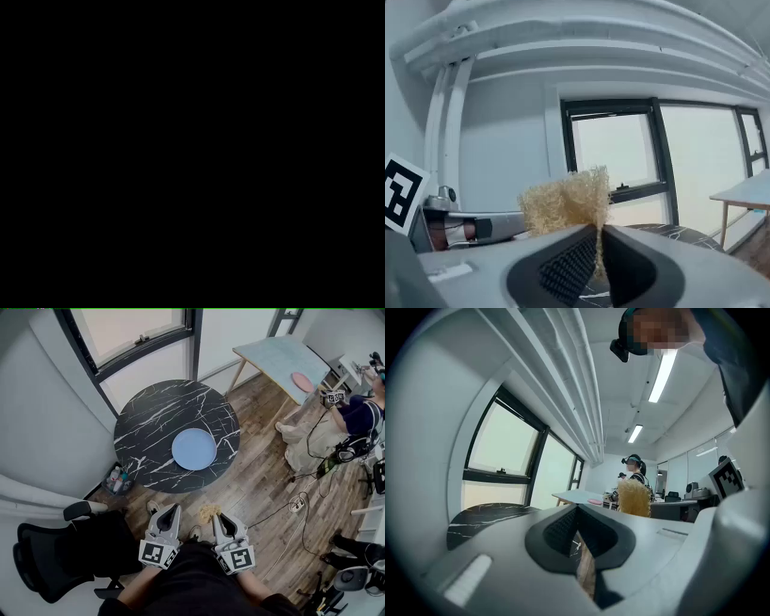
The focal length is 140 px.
Q: Of the two, the sponge @ (566, 199) and the spot at (719, 203), which one is farther back?
A: the spot at (719, 203)
Q: Of the two, the spot at (678, 132) and the spot at (481, 158), which one is farther back?
A: the spot at (678, 132)
Q: Of the two, the spot at (530, 141) and the spot at (732, 126), which one is farther back?
A: the spot at (732, 126)
Q: Of the two, the spot at (486, 153) and the spot at (692, 72), which one is farther back?
A: the spot at (692, 72)
Q: Judging from the image, how far is the spot at (732, 126) from the sponge @ (566, 199)? [cm] A rough figure will do. Say it as you would aloud.
A: two hundred sixty-five centimetres
